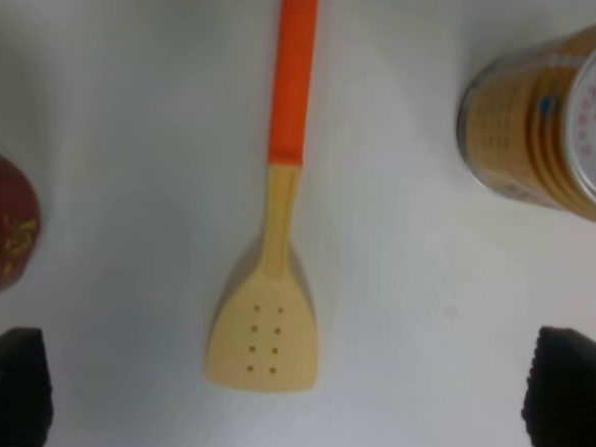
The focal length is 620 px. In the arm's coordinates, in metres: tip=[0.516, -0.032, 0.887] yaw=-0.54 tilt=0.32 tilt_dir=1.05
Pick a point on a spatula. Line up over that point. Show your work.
Spatula: pixel (280, 229)
Spot straight below the gripper: (276, 269)
Gap right in the image: about 0.002 m
Gap up in the image: about 0.016 m
Image right, in the arm's axes = (cos(yaw), sin(yaw)) = (cos(-0.54), sin(-0.54)) = (0.858, -0.514)
Image up, in the arm's axes = (-sin(yaw), cos(yaw)) = (0.514, 0.858)
Move = gap right * image right + gap up * image up = 0.002 * (0.858, -0.514) + 0.016 * (0.514, 0.858) = (0.010, 0.013) m
Goal = tip + move = (0.516, -0.032) + (0.010, 0.013) = (0.526, -0.019) m
Distance to move = sqrt(0.010^2 + 0.013^2) = 0.016 m
Lined up to begin with (within 0.02 m)? 0.016 < 0.02, so yes
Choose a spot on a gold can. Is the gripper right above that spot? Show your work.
Gold can: pixel (545, 127)
Spot straight below the gripper: (276, 269)
Gap right in the image: about 0.076 m
Gap up in the image: about 0.052 m
Image right, in the arm's axes = (cos(yaw), sin(yaw)) = (cos(-0.54), sin(-0.54)) = (0.858, -0.514)
Image up, in the arm's axes = (-sin(yaw), cos(yaw)) = (0.514, 0.858)
Move = gap right * image right + gap up * image up = 0.076 * (0.858, -0.514) + 0.052 * (0.514, 0.858) = (0.092, 0.006) m
Goal = tip + move = (0.516, -0.032) + (0.092, 0.006) = (0.608, -0.026) m
Distance to move = sqrt(0.092^2 + 0.006^2) = 0.092 m
Lined up (within 0.02 m)? 0.092 >= 0.02, so no
